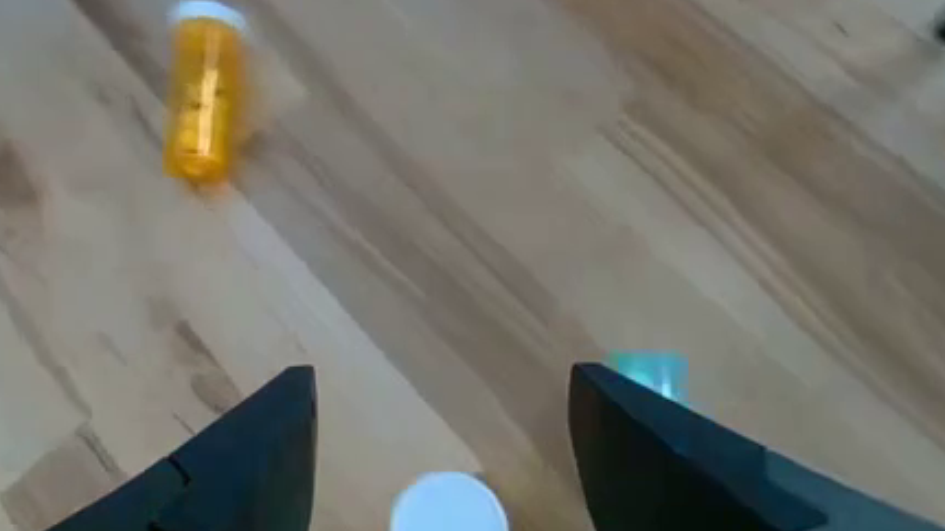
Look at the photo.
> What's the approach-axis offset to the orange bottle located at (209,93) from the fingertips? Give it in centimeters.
17 centimeters
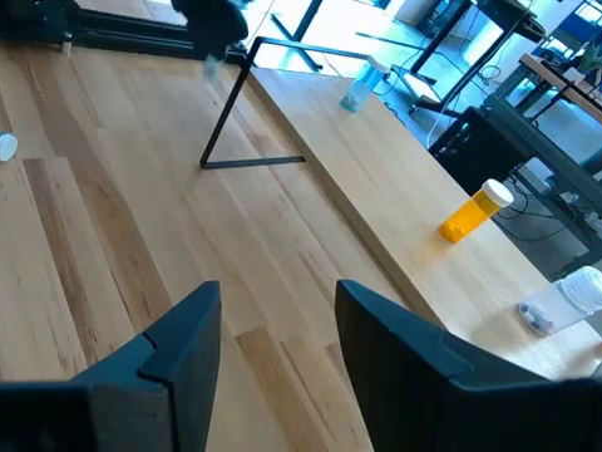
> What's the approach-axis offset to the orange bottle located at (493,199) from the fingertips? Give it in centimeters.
23 centimeters
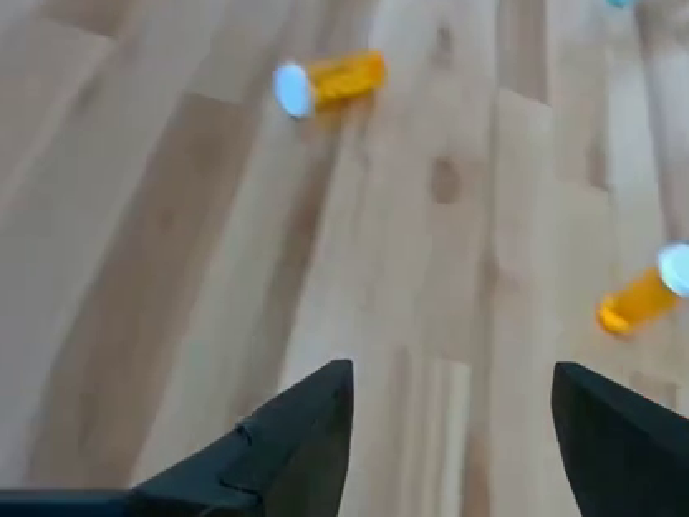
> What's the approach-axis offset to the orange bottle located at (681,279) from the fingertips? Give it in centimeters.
15 centimeters
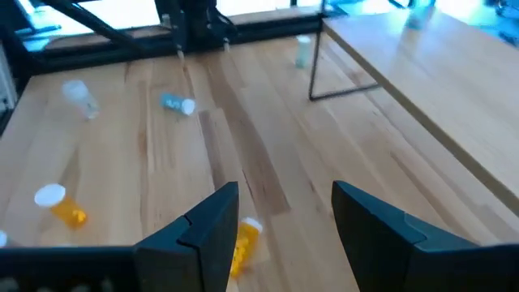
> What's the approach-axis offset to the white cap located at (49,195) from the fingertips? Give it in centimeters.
15 centimeters
